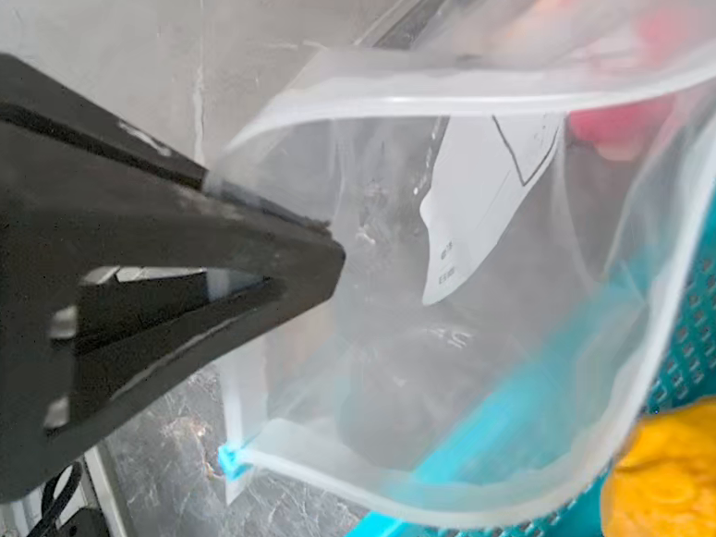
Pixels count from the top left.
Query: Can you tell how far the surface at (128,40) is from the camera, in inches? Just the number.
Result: 19.5
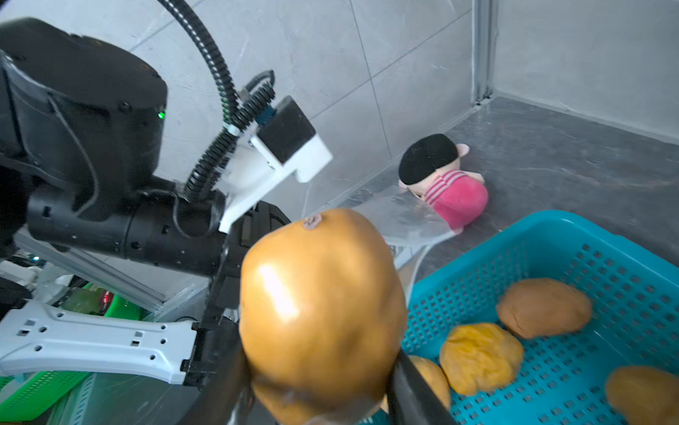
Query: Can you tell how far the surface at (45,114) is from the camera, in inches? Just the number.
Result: 4.0
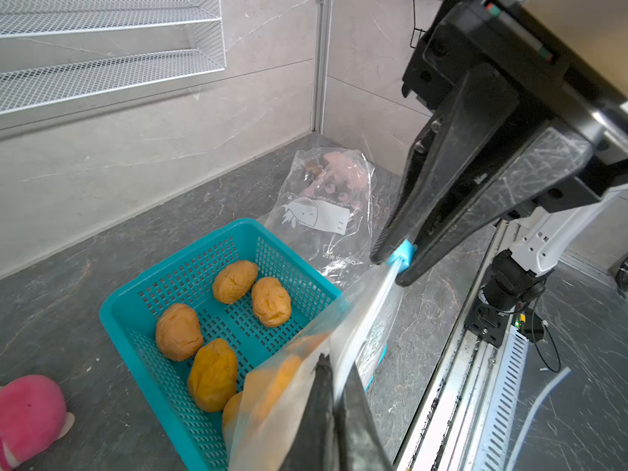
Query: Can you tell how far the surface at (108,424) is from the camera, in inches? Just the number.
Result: 16.1
